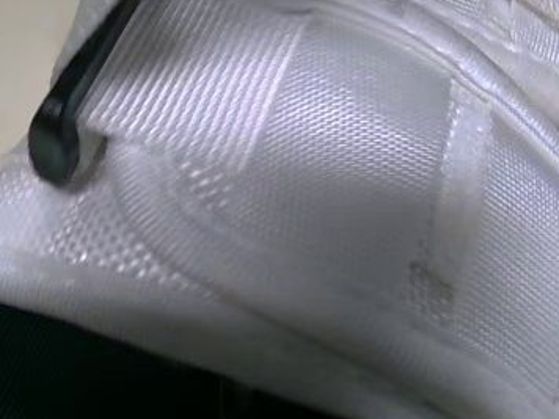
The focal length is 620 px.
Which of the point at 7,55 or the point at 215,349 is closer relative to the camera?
the point at 215,349

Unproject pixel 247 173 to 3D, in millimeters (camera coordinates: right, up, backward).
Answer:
(-3, 4, -61)

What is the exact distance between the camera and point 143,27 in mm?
66

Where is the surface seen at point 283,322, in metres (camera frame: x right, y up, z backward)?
(0.000, -0.011, -0.061)

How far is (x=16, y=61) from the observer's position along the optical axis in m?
0.12

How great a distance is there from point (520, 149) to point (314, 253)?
0.03 metres

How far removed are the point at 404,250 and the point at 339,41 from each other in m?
0.02

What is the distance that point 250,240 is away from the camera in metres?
0.06

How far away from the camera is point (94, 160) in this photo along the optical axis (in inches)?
2.39

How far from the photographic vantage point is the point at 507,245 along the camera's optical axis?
68 mm

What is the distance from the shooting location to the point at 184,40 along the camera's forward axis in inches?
2.59

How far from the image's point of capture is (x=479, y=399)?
0.06m

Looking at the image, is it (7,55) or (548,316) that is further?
(7,55)

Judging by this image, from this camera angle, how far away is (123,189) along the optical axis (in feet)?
0.20

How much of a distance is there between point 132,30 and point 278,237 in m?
0.03

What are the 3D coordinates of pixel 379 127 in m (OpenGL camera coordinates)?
(0.010, 0.008, -0.065)

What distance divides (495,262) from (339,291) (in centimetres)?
1.8

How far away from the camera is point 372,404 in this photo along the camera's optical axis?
0.06 metres

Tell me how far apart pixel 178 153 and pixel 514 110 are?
4.0cm

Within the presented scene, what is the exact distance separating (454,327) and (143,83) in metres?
0.04

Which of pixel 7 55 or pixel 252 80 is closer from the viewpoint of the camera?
pixel 252 80
